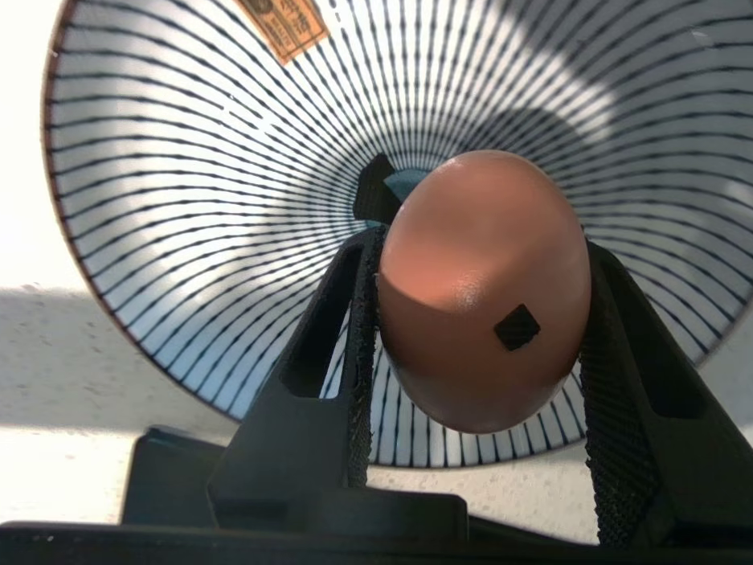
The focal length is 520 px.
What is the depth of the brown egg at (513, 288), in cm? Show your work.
Physical span ≈ 4.3 cm
Edge pixels: (379, 299), (590, 283)
Span in the image = √((590 - 379)² + (299 - 283)²) = 212 px
Distance = focal length · physical span / span in the image = 520 · 4.3 / 212 = 10.5 cm
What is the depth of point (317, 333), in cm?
9.7
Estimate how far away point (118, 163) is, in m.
0.150
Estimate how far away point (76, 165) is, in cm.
14.7
